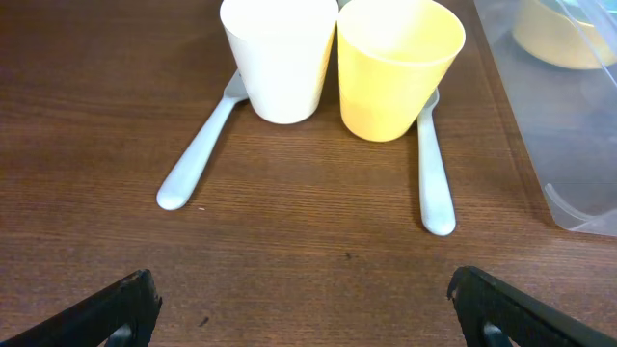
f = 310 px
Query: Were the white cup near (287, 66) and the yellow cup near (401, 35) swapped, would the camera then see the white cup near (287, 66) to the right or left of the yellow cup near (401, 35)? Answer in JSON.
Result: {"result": "right"}
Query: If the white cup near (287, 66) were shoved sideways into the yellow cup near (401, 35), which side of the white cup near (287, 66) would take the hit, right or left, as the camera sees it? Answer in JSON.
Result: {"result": "right"}
